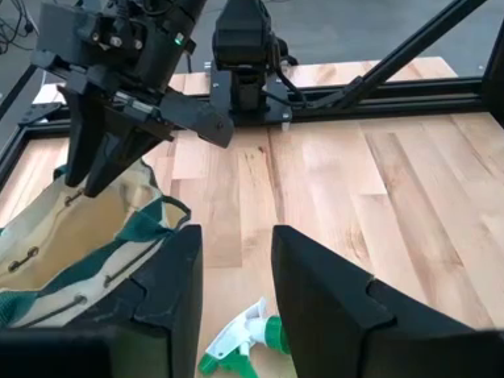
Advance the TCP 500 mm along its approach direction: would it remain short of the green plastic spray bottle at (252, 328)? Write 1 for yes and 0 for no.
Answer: 0
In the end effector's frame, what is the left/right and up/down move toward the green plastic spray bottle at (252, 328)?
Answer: 36 mm right / 213 mm down.
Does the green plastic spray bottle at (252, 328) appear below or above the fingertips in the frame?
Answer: Below.
